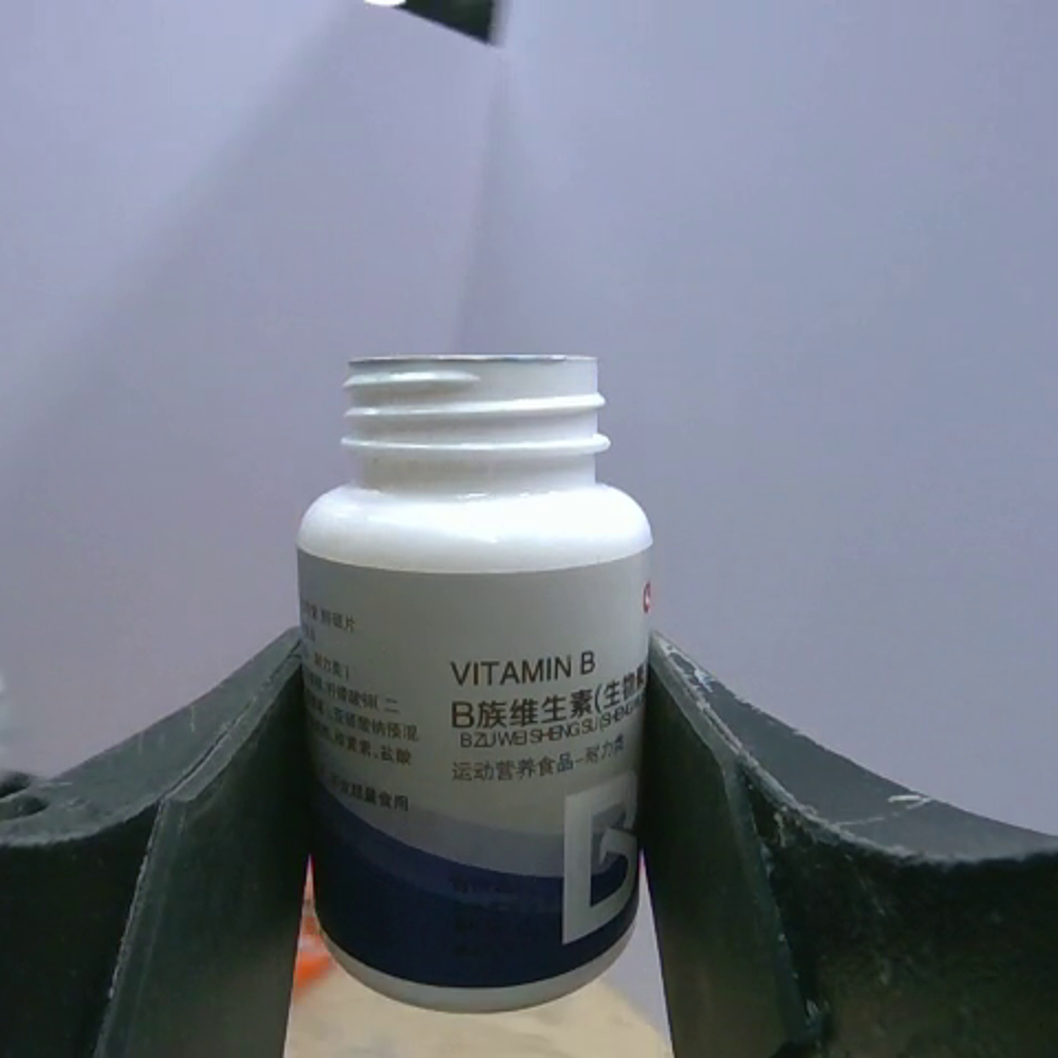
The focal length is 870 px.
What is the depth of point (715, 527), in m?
0.73
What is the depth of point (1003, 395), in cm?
53.6
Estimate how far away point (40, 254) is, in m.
0.75
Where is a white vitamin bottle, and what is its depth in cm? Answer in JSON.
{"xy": [477, 583], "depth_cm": 10.0}
